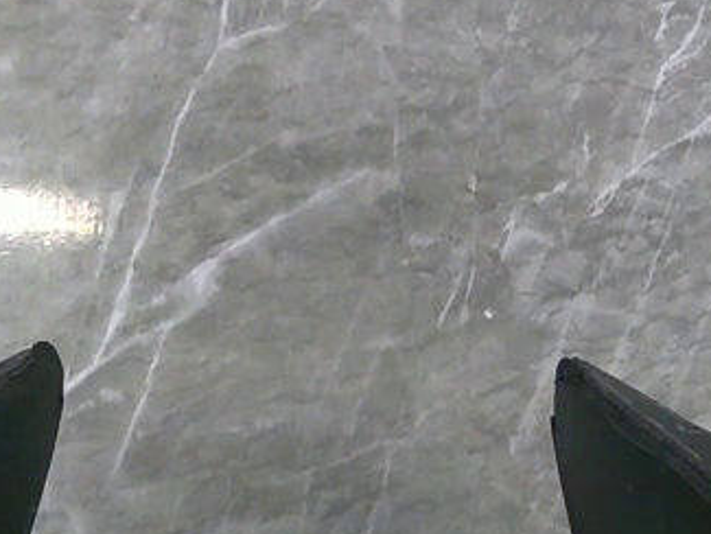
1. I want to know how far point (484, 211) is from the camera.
~36.8 centimetres
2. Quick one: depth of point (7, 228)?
~31.5 centimetres
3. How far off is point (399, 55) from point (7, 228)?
~17.2 centimetres
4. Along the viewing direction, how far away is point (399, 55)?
~36.2 centimetres
